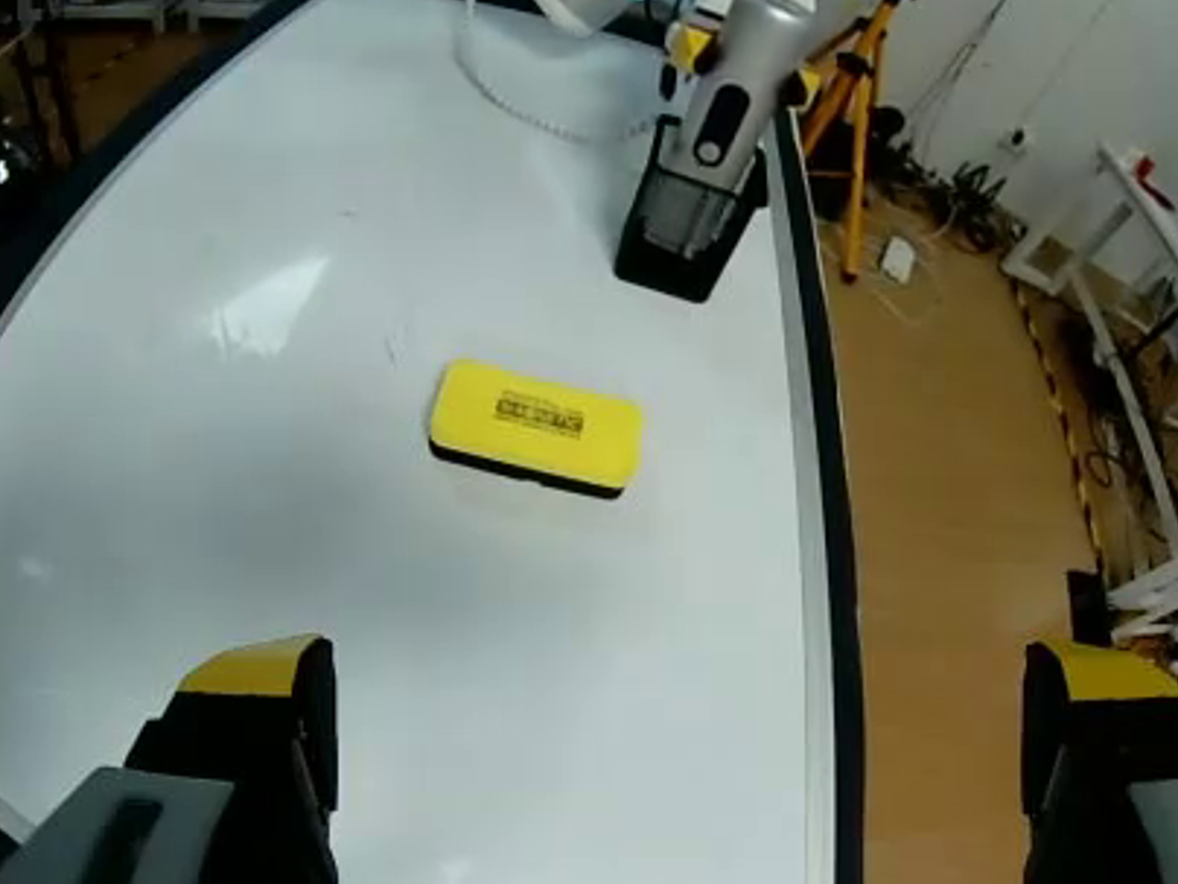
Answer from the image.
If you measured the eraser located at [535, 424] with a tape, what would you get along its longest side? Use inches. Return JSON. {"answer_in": 4.4}
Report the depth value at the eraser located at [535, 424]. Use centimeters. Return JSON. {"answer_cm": 30.9}
